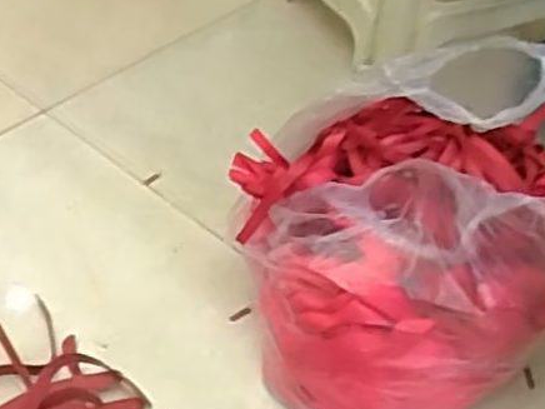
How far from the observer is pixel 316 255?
1.978 feet

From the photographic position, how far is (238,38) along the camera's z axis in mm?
1041

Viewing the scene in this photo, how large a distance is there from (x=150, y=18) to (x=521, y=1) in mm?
440

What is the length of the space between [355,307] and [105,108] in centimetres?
46.8

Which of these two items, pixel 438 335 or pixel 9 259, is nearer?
pixel 438 335

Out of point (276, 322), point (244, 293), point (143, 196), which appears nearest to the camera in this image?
point (276, 322)

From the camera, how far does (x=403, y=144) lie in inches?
25.62

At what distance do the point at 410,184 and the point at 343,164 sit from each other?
70mm

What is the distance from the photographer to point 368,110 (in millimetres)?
671

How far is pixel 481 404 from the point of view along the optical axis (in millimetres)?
650

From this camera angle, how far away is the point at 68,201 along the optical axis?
846mm

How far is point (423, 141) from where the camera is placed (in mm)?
651

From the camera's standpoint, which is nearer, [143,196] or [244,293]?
[244,293]

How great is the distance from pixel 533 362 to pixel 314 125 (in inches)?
10.26

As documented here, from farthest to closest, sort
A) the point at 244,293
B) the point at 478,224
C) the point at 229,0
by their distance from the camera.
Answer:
the point at 229,0 → the point at 244,293 → the point at 478,224

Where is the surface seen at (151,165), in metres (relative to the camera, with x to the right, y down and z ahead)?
(-0.124, -0.040, 0.851)

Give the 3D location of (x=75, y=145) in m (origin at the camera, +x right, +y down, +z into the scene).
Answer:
(-0.216, -0.065, 0.904)

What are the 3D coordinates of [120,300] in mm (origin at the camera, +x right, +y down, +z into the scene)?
(-137, 87, 742)

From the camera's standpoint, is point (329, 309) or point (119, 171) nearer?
point (329, 309)

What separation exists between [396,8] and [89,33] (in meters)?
0.366

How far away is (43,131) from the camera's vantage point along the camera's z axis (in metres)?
0.922

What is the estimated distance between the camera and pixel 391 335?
588 millimetres

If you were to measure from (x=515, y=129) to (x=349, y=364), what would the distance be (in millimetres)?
218
